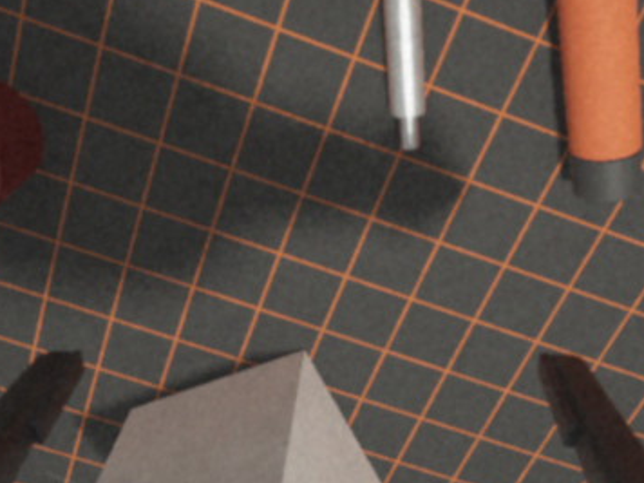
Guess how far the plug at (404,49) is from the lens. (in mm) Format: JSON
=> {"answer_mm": 173}
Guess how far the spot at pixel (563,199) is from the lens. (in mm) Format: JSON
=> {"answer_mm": 201}
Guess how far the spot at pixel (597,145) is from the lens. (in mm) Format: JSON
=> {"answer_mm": 173}
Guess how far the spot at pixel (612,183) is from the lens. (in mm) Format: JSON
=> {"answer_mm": 177}
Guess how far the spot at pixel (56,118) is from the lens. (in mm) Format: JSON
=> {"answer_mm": 202}
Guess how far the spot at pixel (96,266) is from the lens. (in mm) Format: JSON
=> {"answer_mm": 226}
